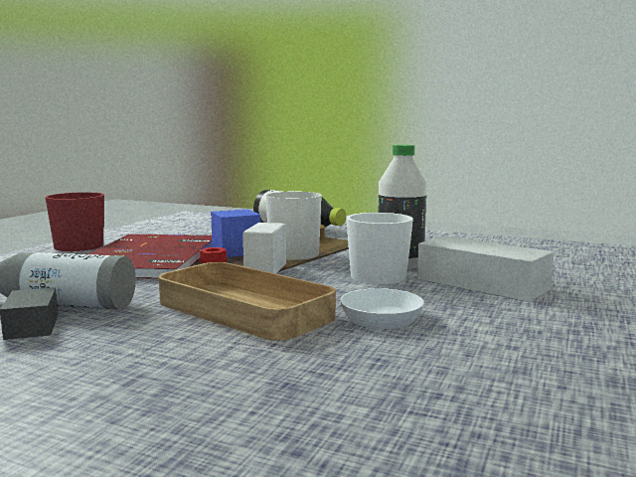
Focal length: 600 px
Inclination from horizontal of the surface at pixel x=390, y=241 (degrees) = 85°
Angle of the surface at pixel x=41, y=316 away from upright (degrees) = 0°
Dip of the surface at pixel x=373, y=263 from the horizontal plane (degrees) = 85°
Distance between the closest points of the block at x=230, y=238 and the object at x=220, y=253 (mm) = 9 mm
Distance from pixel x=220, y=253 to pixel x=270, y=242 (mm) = 105 mm
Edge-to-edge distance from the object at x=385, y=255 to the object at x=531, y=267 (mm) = 11 mm
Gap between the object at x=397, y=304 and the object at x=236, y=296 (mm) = 5 mm
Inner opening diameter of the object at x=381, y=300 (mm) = 81 mm
